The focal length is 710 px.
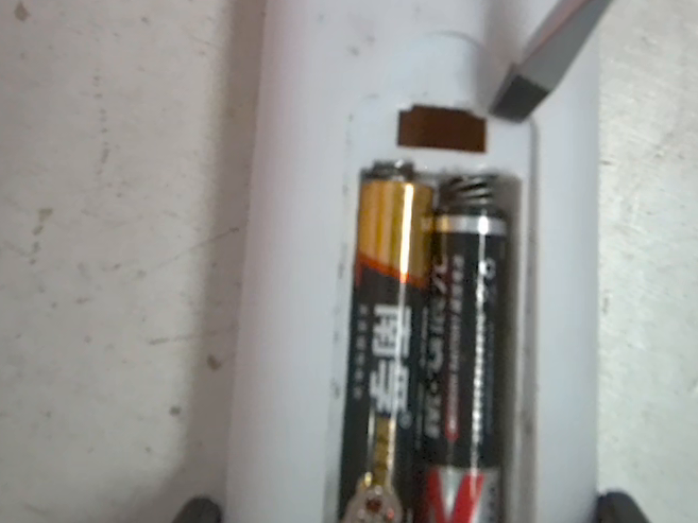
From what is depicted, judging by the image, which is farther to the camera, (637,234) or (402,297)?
(637,234)

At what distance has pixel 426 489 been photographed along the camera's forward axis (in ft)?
0.302

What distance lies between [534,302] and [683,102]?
0.163ft

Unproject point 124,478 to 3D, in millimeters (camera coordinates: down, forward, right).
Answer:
(27, 106, -30)

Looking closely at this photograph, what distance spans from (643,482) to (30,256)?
9.6cm

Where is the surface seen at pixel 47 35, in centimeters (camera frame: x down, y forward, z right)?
(-3.1, 10.2, -4.3)

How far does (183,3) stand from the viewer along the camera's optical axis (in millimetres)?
105

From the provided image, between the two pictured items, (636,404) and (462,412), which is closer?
(462,412)

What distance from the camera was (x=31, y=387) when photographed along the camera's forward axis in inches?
4.09

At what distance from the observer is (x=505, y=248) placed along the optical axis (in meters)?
0.094

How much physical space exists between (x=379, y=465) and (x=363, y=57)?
4.7cm

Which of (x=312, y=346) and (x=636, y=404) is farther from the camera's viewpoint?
(x=636, y=404)

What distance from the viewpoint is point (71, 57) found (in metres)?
0.103

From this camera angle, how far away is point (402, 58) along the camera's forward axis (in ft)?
0.298

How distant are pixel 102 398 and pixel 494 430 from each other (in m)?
0.053

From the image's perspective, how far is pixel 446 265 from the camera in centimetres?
9.2

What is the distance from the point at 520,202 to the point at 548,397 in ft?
0.076

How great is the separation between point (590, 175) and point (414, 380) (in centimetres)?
3.5

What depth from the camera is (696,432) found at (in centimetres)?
11.5

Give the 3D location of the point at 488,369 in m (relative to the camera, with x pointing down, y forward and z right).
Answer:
(0.012, 0.091, 0.018)

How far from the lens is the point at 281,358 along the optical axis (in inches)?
3.57
